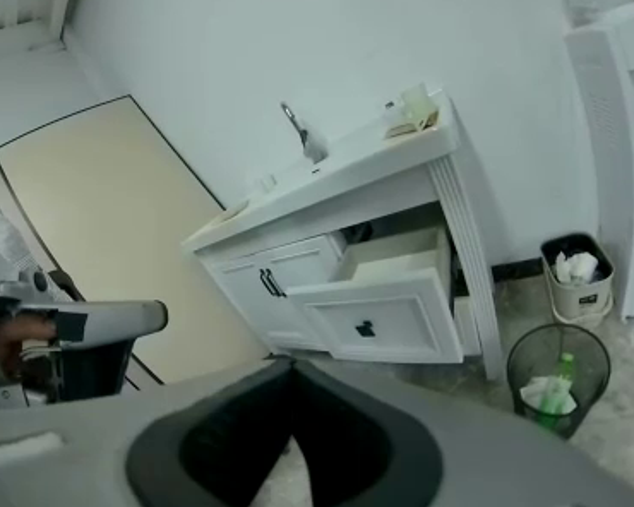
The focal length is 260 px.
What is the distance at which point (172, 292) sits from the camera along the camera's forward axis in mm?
1162

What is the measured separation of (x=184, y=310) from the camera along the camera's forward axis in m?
1.167

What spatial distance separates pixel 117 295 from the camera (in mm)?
993

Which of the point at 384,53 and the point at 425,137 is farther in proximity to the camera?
the point at 384,53

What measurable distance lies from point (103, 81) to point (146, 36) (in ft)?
2.256

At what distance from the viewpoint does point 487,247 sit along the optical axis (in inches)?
37.22

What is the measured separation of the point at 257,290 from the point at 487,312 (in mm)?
754

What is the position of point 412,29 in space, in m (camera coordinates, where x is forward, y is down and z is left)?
(0.617, -0.679, -0.310)

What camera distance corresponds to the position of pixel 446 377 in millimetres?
827

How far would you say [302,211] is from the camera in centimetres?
64.4

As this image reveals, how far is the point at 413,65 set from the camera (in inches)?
27.02

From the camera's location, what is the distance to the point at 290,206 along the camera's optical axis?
0.594 meters

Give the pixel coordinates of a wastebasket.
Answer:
(557, 379)

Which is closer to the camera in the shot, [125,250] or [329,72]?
[329,72]

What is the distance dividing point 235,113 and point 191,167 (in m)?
0.533

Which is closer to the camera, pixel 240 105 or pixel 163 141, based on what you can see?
pixel 240 105

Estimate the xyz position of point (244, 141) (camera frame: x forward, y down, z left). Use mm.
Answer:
(1132, -536, 343)

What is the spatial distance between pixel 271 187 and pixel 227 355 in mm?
871
